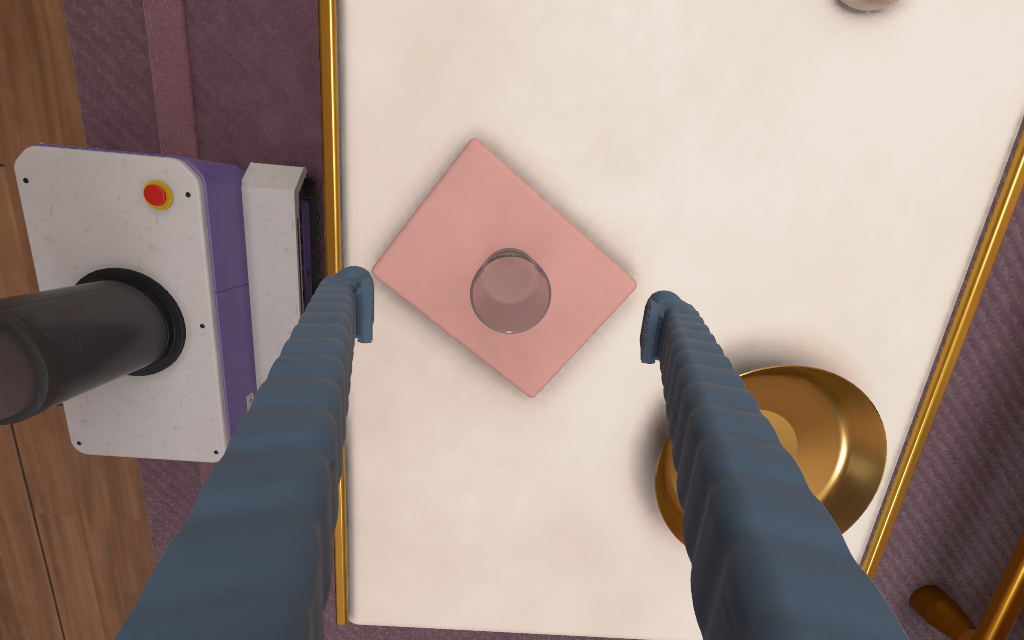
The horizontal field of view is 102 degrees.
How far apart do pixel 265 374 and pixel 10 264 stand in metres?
0.679

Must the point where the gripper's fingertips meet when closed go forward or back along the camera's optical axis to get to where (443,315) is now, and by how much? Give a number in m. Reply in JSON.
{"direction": "forward", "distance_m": 0.202}

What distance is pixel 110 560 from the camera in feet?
3.830

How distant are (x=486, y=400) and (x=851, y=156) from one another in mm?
538

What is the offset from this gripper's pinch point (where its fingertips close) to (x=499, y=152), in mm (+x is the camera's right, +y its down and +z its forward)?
(-13, -189, 183)

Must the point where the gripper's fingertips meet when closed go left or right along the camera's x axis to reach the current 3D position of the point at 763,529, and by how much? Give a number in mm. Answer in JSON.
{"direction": "right", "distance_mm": 49}

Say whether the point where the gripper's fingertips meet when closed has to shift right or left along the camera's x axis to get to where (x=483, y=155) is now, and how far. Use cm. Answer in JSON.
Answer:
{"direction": "left", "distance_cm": 3.0}

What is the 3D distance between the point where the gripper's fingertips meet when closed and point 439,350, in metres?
0.266

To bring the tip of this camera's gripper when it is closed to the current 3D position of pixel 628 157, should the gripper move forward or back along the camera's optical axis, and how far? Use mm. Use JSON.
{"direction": "forward", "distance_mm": 186}

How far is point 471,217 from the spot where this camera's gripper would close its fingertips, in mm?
210

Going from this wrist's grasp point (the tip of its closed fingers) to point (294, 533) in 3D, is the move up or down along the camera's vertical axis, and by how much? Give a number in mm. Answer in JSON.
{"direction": "down", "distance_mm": 42}

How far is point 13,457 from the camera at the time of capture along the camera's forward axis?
108.0 cm

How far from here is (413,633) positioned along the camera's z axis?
1.235 meters

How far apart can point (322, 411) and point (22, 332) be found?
27.36 inches

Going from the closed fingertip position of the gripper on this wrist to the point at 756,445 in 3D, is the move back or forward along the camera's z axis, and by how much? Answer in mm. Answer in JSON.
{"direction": "back", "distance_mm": 195}

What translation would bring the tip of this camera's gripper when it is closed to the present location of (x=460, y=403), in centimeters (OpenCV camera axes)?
(-6.9, 12.1, 26.5)

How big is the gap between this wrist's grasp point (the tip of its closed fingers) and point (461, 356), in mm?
262

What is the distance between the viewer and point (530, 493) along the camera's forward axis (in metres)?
0.606

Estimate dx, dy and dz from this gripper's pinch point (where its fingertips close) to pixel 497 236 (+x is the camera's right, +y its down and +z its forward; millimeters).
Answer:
(-15, -90, 178)

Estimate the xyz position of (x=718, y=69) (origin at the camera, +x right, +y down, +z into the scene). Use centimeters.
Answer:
(23.2, -28.2, 46.7)
